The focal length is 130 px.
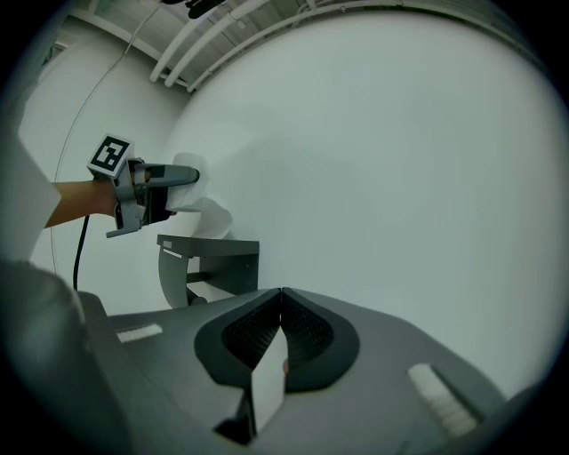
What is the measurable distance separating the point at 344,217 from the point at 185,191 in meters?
0.26

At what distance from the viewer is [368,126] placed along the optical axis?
7.16 inches

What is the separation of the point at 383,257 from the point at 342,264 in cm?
5.8

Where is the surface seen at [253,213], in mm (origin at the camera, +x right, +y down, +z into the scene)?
(-59, -20, 264)

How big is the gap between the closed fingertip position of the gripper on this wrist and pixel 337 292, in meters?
0.12

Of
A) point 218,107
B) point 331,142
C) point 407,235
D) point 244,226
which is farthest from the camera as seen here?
point 218,107

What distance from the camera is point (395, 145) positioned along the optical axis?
160mm

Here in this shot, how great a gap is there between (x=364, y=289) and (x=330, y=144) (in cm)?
24.0

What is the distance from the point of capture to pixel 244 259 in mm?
260

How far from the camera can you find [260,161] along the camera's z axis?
0.28 meters

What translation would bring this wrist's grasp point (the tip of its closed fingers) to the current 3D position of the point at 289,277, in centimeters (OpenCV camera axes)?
(1.7, 3.7, 10.8)

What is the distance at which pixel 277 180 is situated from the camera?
0.25 m

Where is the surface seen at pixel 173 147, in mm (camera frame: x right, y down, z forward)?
(-739, -519, 682)

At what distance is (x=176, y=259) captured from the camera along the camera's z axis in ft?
0.57

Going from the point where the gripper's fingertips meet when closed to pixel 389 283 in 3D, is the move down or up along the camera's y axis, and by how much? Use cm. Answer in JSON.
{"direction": "down", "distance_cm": 2.9}

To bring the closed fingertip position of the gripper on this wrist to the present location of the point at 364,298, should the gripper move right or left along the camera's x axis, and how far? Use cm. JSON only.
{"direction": "right", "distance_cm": 12.1}

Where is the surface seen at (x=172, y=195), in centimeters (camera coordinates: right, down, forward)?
(-19.3, -4.9, 19.2)

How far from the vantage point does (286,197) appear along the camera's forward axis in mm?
236

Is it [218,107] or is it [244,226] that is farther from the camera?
[218,107]

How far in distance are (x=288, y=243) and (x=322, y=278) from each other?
0.08m

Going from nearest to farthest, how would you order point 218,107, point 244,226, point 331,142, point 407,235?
point 407,235 → point 331,142 → point 244,226 → point 218,107

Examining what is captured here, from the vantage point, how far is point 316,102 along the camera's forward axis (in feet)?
0.78

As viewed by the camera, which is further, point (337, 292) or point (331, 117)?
point (331, 117)

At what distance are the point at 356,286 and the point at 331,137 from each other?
0.25 m

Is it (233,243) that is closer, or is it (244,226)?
(233,243)

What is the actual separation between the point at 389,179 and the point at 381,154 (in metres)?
0.04

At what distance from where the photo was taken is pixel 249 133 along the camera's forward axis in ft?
1.03
